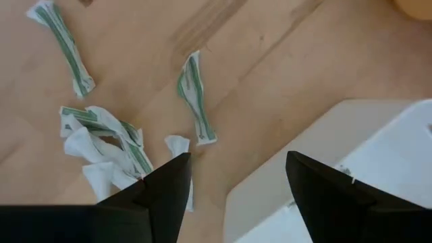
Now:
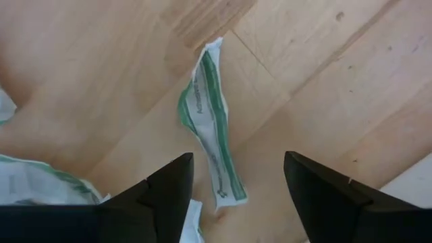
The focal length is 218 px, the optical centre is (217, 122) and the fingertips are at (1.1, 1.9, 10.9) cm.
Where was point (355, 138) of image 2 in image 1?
[278, 106]
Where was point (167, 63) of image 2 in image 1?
[170, 63]
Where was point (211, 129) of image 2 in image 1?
[195, 98]
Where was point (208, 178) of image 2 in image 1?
[193, 127]
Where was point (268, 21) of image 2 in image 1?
[224, 42]
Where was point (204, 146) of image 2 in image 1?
[191, 108]
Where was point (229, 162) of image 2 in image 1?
[205, 117]
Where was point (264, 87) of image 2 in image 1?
[224, 76]
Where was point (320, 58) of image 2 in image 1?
[253, 60]
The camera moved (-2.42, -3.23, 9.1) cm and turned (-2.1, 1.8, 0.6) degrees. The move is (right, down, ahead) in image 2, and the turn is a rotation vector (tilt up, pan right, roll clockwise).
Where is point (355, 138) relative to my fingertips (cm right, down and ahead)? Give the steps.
Match in image 1: (278, 106)
Lens distortion: small
With the camera's turn undone = (278, 106) rotated by (2.1, -1.8, -0.6) degrees = (271, 98)
Shift in x = 271 - 355 = -84 px
Pixels from centre = 271 - 217 = 54 px
Depth = (focal length * move right - pixels from centre * move ahead) / shift = (218 * (-2.42) - 54 * 9.1) / (-84) = (-527.56 - 491.4) / (-84) = -1018.96 / (-84) = 12.1 cm
Right of the camera = (x - centre x) * depth / focal length = (355 - 217) * 12.1 / 218 = 7.7 cm
Down from the camera = (y - centre y) * depth / focal length = (138 - 122) * 12.1 / 218 = 0.9 cm
Offset = (right, down, depth) - fingertips = (7.7, 0.9, 12.1) - (1.1, 1.9, 10.9) = (6.6, -1.0, 1.2) cm
Between the fingers? no
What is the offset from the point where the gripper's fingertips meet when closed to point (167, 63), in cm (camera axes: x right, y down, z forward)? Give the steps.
Match in image 1: (170, 63)
Lens distortion: small
With the camera's turn undone = (170, 63) rotated by (2.1, -1.8, -0.6) degrees = (162, 54)
Shift in y = 54 - 63 = -9 px, too small to triangulate
Estimated depth ≈ 10.1 cm
Right of the camera = (x - centre x) * depth / focal length = (167 - 217) * 10.1 / 218 = -2.3 cm
Down from the camera = (y - centre y) * depth / focal length = (63 - 122) * 10.1 / 218 = -2.7 cm
Offset = (right, down, depth) - fingertips = (-2.3, -2.7, 10.1) - (1.1, 1.9, 10.9) = (-3.4, -4.6, -0.8) cm
Between the fingers? no
